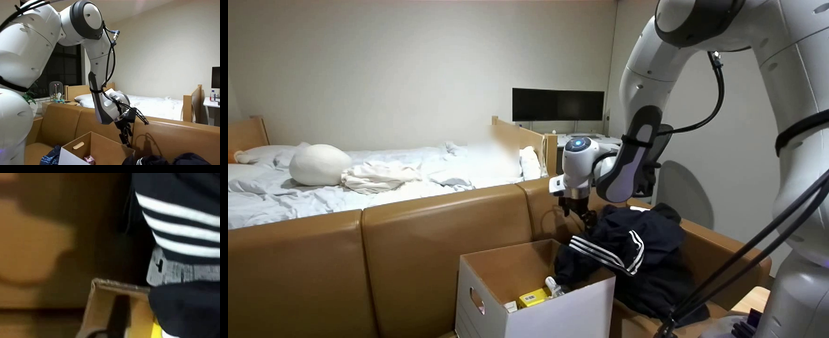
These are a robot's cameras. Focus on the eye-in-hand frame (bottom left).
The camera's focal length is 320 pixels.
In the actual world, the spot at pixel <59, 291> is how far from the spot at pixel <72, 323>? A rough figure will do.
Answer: It comes to 4 cm.
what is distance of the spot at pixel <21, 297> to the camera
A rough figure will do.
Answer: I'd say 32 cm.
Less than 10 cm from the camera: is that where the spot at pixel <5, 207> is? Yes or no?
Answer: No
